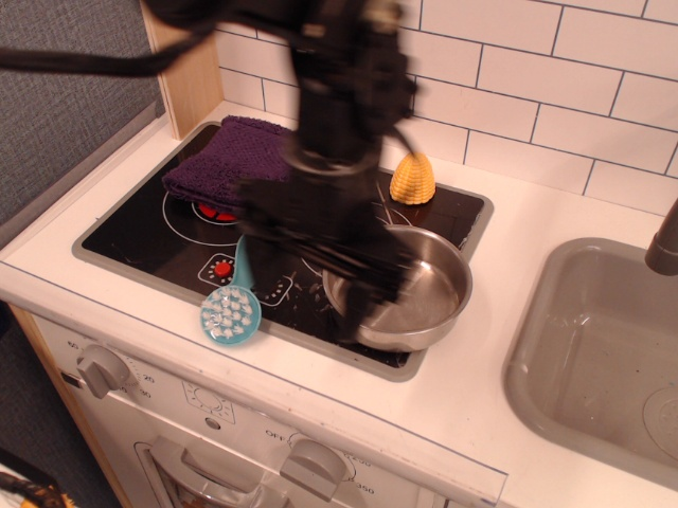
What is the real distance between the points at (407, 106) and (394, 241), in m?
0.065
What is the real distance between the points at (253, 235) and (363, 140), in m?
0.082
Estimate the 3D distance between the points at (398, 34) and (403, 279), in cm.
12.1
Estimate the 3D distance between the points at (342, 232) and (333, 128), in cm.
6.3
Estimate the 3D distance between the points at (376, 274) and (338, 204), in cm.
4.3
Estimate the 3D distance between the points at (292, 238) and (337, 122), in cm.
8.8
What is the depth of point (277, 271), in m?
0.366
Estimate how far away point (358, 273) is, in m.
0.317
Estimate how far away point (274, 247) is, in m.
0.349
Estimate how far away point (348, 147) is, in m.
0.274
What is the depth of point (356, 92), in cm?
25.7
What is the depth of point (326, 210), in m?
0.295
